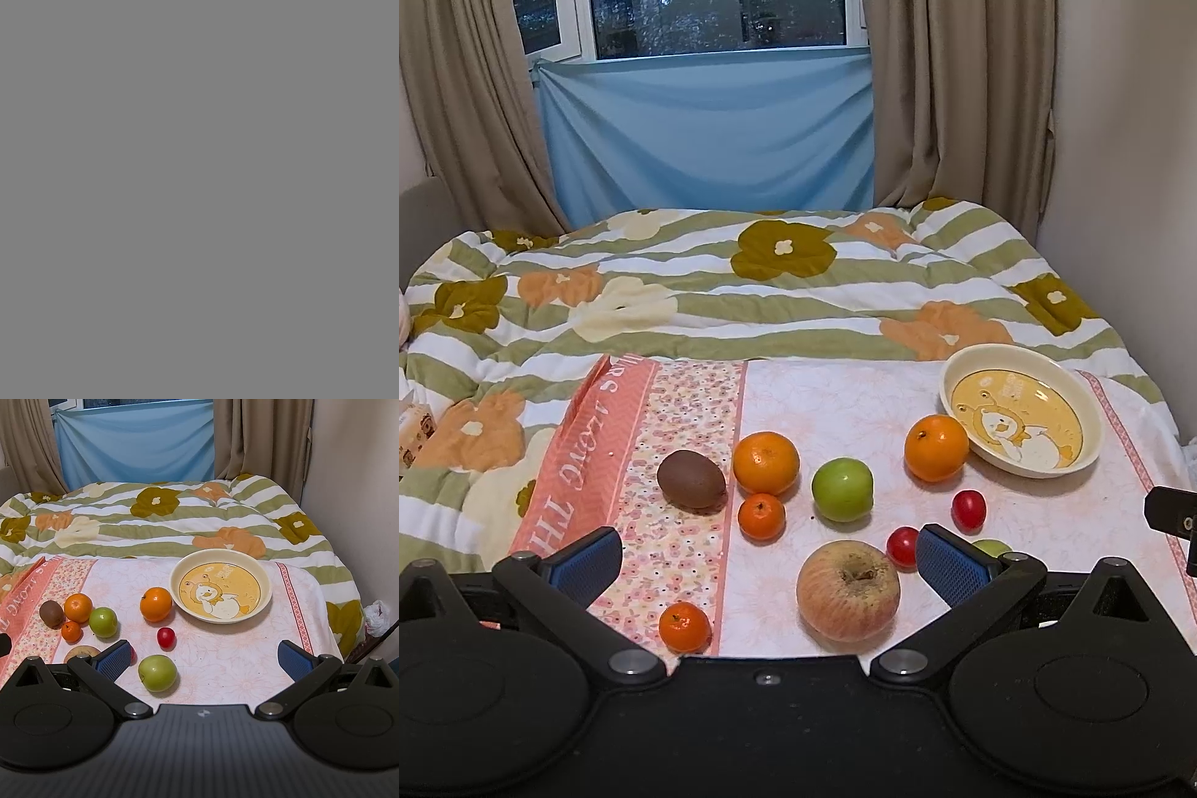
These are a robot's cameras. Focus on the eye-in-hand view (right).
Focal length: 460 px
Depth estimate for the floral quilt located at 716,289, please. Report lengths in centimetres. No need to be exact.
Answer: around 102 centimetres
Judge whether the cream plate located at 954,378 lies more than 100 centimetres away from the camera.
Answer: no
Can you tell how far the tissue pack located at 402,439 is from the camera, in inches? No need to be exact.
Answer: around 23 inches
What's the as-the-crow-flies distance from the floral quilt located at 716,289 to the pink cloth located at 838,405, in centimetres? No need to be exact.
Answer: around 63 centimetres
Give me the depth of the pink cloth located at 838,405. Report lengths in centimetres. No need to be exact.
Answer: around 49 centimetres
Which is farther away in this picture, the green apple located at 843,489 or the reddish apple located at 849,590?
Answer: the green apple
